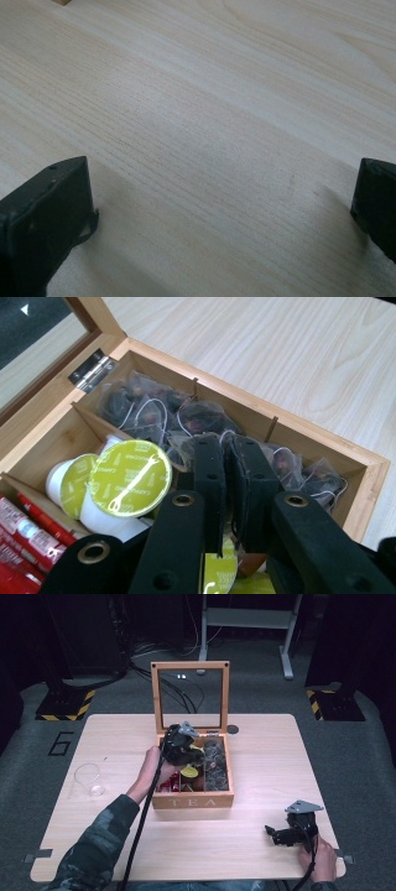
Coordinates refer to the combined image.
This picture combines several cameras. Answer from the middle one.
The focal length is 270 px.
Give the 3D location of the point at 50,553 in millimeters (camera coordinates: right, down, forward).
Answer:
(-90, 66, 163)

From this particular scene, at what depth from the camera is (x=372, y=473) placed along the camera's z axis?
17.3 centimetres

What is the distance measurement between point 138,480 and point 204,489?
0.10 metres

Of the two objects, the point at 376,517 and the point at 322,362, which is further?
the point at 322,362

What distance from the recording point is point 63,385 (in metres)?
0.21

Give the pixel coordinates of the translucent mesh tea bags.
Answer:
(199, 417)

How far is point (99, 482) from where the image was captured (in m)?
0.17

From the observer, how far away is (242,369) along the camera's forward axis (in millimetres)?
318

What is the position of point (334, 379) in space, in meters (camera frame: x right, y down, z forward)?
(0.158, -0.076, 0.305)

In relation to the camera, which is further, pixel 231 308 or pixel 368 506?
pixel 231 308

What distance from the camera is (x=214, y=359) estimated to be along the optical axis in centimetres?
32.8

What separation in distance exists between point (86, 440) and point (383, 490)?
274mm

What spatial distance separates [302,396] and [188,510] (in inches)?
10.49

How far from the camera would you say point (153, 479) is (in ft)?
0.55

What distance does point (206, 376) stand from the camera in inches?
8.50

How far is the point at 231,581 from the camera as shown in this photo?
14.2 centimetres

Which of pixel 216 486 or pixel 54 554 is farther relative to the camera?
pixel 54 554

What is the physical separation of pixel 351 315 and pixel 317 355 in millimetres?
93
